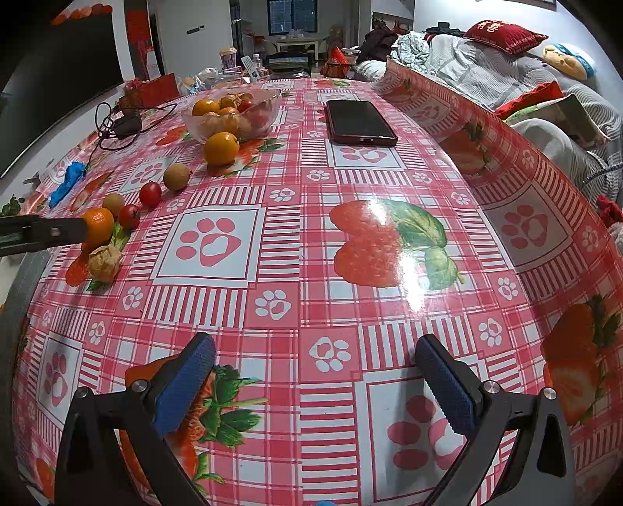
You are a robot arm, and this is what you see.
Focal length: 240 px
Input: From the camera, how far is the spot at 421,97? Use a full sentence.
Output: The depth of the spot at 421,97 is 306 millimetres.
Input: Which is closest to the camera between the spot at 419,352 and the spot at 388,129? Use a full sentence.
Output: The spot at 419,352 and the spot at 388,129 differ in depth, and the closer of them is the spot at 419,352.
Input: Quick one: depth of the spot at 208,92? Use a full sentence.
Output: The z-distance from the camera to the spot at 208,92 is 458 millimetres.
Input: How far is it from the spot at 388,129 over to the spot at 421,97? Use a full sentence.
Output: The real-world distance between the spot at 388,129 and the spot at 421,97 is approximately 166 millimetres.
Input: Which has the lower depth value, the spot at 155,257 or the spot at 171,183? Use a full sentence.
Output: Between the spot at 155,257 and the spot at 171,183, the lens is nearest to the spot at 155,257.
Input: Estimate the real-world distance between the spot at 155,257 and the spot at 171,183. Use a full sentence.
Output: Between the spot at 155,257 and the spot at 171,183, the distance is 79 millimetres.
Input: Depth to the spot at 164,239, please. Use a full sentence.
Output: Measured from the camera, the spot at 164,239 is 156 millimetres away.
